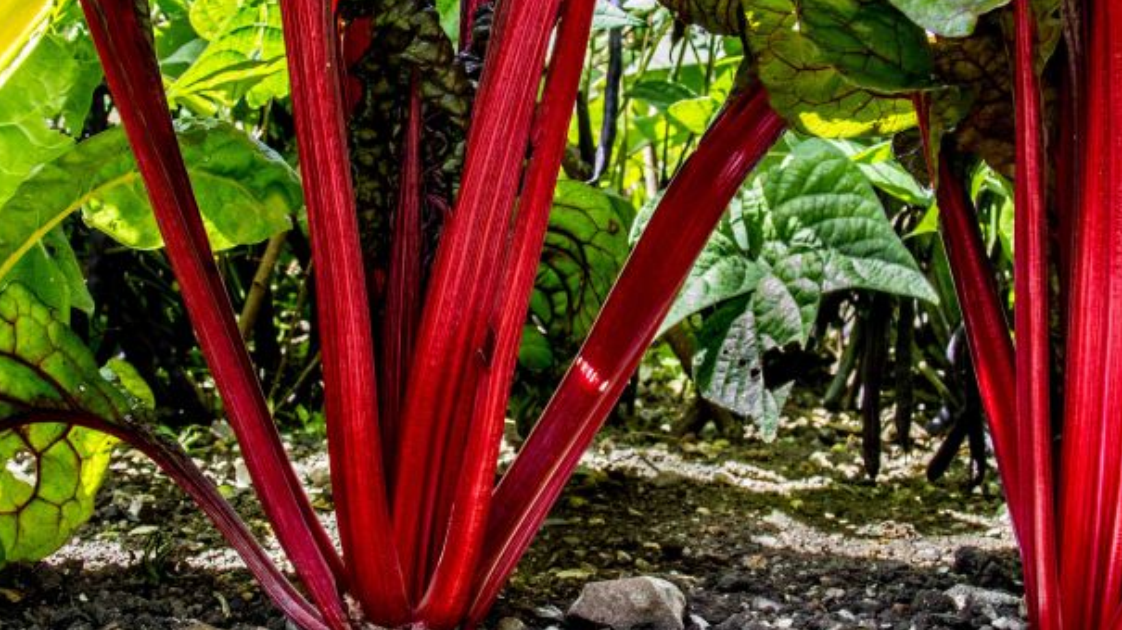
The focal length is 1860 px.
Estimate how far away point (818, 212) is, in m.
0.924
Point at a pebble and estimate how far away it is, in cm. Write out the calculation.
Location: (633, 604)
Endpoints: (573, 603), (685, 606)
Size in the image = √((685 − 573)² + (606 − 603)²) = 112 px
Physical size ≈ 4.4 cm
Distance from the camera = focal length × physical size ÷ size in the image = 1860 × 4.4 ÷ 112 = 73.1 cm
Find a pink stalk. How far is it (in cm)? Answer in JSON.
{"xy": [497, 191], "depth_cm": 67.2}
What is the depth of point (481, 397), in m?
0.678
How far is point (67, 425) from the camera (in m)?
0.777
